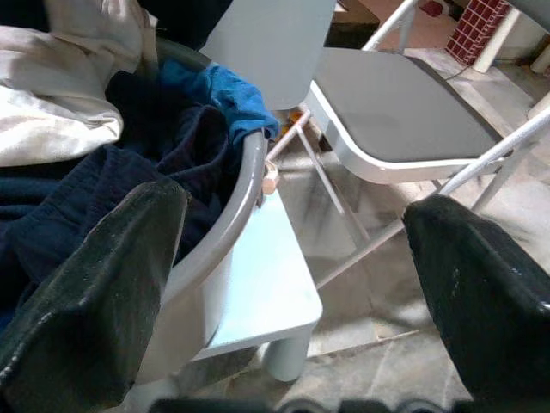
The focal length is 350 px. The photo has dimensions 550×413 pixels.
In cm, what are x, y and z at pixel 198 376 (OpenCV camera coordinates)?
(-16.5, 36.1, 72.5)

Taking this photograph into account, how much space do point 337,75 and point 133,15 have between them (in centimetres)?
52.6

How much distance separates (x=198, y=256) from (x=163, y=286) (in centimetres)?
8.7

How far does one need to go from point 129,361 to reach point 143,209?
3.2cm

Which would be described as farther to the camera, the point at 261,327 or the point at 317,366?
the point at 317,366

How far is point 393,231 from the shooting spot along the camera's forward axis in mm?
652

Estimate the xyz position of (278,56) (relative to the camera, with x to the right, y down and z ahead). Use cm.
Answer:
(0.1, -19.8, 46.5)

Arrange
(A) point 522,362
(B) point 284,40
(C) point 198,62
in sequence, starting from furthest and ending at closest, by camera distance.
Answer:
(B) point 284,40 > (C) point 198,62 > (A) point 522,362

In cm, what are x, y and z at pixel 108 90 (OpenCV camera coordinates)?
(-12.9, -8.7, 26.5)

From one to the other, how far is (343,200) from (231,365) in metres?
0.474

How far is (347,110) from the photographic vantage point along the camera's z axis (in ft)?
2.082

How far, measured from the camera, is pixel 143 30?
283 mm

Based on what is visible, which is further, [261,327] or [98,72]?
[261,327]

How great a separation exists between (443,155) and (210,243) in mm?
535

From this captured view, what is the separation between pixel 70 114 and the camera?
207 millimetres

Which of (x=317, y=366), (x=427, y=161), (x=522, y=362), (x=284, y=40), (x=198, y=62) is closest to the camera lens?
(x=522, y=362)

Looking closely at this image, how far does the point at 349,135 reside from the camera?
592 mm

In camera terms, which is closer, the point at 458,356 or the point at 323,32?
the point at 458,356

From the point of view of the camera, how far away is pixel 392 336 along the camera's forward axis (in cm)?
82.3

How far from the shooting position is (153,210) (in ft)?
0.264

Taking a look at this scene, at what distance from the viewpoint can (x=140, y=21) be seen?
278 mm

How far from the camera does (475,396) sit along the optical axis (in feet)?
0.239

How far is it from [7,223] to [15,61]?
0.100 m
